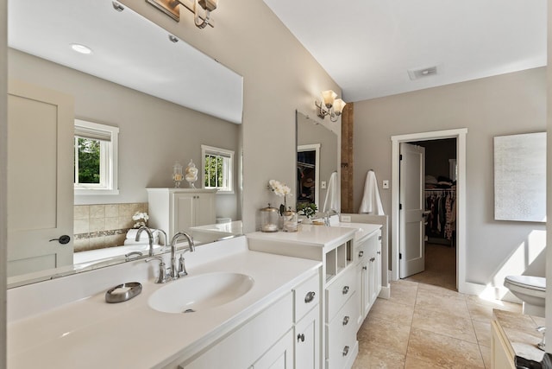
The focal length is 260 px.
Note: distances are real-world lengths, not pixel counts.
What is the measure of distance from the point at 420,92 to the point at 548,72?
3237 millimetres

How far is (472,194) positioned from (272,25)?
9.87ft

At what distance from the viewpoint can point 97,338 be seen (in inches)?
26.7

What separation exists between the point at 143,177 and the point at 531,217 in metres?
3.79

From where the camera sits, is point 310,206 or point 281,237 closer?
point 281,237

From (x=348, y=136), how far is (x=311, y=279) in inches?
117

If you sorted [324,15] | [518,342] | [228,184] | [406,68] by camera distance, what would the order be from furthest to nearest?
1. [406,68]
2. [324,15]
3. [228,184]
4. [518,342]

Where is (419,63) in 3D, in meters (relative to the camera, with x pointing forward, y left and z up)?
(2.79, -1.56, 1.31)

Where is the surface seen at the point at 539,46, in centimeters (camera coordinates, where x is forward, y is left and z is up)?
(245, -251, 131)

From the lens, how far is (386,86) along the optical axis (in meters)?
3.38

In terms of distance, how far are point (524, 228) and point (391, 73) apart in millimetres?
2297

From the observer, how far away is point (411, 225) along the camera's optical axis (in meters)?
3.81

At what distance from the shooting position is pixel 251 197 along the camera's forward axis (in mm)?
1774

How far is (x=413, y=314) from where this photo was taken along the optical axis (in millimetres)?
2582

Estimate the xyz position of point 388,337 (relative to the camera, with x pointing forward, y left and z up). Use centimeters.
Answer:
(221, -97, -131)

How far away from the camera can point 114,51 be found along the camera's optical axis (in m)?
1.04

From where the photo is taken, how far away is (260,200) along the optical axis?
73.5 inches

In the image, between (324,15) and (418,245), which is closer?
(324,15)

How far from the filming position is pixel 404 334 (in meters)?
2.24

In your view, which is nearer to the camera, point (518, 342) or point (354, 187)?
point (518, 342)

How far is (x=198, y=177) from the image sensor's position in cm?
140

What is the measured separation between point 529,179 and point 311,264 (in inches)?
118

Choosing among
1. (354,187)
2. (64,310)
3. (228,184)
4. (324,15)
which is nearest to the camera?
(64,310)
